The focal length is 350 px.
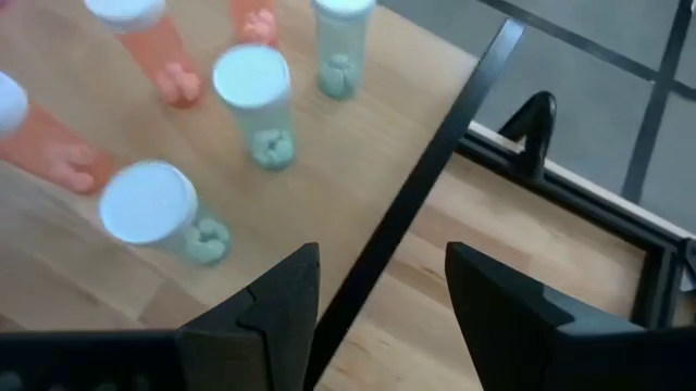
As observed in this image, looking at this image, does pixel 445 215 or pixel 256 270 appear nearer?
pixel 256 270

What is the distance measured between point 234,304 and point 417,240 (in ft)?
0.90

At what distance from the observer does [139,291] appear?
0.29m

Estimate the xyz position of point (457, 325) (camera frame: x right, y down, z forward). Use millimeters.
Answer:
(89, 113, 305)

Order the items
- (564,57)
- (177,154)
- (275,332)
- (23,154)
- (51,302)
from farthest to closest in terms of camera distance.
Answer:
(564,57) > (51,302) > (177,154) > (23,154) > (275,332)

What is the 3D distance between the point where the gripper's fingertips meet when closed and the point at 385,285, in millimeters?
212

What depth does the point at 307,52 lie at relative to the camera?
0.20 meters

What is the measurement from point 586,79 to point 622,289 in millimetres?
1426

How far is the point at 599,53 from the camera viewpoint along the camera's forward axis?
1.49 m

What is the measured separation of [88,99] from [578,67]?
1.73 meters

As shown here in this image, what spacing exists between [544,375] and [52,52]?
0.26 meters

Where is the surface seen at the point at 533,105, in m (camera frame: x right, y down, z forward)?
(0.176, -0.088, 0.345)

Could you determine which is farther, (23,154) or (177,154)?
(177,154)

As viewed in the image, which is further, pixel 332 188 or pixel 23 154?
pixel 332 188

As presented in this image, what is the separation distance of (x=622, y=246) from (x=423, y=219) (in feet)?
0.65

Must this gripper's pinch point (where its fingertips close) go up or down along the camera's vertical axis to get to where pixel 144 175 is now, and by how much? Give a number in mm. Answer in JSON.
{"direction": "up", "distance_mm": 25}

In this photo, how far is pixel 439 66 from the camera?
0.21m

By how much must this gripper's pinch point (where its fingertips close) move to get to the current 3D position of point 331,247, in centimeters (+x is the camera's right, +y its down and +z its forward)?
(-2.2, 0.7, 6.0)

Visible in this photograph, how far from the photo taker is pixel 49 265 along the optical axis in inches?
11.48

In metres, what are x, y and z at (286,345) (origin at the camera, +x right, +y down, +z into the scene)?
(-0.014, 0.030, 0.071)

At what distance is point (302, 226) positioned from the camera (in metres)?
0.17

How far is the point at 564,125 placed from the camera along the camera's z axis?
1352 mm

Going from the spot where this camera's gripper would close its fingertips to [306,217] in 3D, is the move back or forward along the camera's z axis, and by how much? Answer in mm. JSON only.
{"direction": "forward", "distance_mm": 64}

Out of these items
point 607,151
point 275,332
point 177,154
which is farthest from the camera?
point 607,151

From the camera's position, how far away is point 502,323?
73mm

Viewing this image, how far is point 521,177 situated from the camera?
0.34 m
